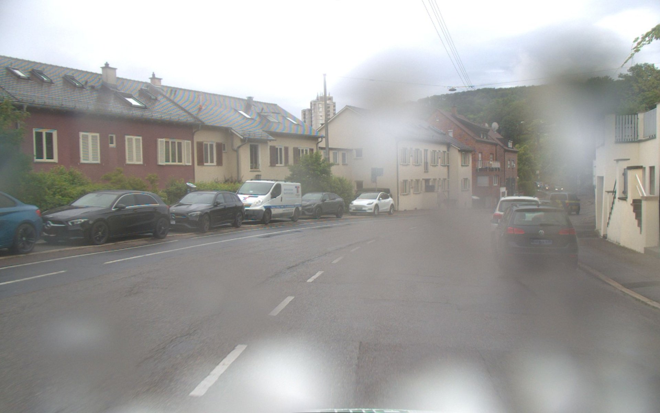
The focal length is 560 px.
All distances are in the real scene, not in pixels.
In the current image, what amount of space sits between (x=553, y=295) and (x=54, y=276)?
896 cm

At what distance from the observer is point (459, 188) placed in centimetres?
6144

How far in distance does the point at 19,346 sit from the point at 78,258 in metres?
8.00

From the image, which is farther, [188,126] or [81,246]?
[188,126]

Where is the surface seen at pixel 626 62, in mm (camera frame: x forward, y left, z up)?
(13002, -6817, 3142)

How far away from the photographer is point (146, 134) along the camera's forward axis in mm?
31418

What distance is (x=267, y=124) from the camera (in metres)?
42.4

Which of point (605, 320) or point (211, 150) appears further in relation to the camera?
point (211, 150)

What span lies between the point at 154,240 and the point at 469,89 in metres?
24.5

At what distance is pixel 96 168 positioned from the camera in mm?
28411

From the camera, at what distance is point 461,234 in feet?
77.7

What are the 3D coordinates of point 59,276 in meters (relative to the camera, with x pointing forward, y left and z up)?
(10.24, 5.10, -1.29)

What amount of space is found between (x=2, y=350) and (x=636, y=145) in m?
21.6

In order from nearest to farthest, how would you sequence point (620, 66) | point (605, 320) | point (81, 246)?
1. point (605, 320)
2. point (620, 66)
3. point (81, 246)

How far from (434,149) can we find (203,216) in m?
41.6

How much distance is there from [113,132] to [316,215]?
11622mm

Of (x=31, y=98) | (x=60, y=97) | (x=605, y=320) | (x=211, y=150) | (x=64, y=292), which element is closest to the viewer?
(x=605, y=320)

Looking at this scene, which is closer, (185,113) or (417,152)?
(185,113)

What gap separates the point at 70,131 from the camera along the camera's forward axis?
89.0 ft

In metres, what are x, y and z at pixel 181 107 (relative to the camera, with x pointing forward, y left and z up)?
(36.23, 10.05, 5.97)

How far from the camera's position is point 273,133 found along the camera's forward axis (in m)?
41.5

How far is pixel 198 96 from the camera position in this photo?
4066cm

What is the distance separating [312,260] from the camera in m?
13.6
